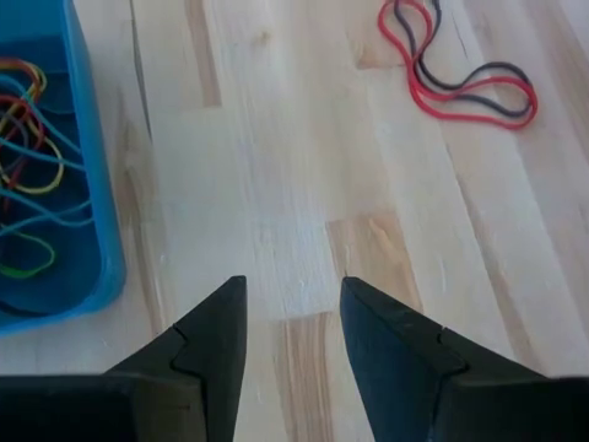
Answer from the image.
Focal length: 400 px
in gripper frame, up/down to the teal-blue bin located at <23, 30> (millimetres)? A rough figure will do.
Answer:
up by 84
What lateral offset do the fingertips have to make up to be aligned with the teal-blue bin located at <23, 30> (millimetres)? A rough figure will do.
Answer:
left by 150
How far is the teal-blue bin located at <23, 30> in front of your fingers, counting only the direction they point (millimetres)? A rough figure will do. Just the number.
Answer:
159
